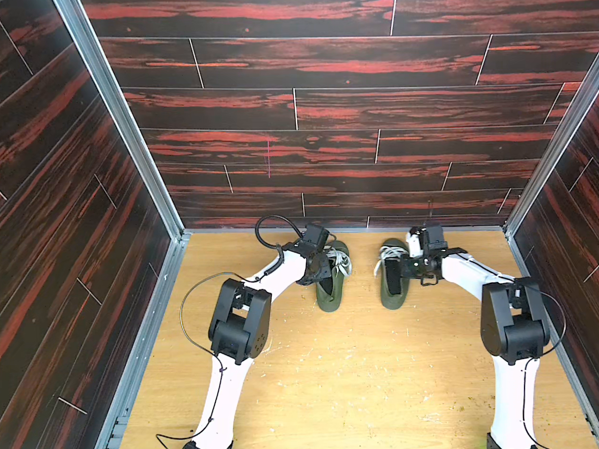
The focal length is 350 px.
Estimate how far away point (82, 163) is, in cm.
78.7
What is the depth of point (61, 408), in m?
0.730
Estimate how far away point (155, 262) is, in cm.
112.6
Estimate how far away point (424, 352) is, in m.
0.950
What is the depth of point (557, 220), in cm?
99.6
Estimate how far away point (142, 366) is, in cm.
93.4
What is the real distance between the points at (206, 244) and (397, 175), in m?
0.676
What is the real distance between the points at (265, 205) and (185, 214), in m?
0.289
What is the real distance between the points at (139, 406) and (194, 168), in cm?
67.2
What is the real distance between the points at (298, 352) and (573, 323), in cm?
75.9
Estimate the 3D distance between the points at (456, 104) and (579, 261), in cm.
52.6
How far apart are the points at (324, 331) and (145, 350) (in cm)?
50.0
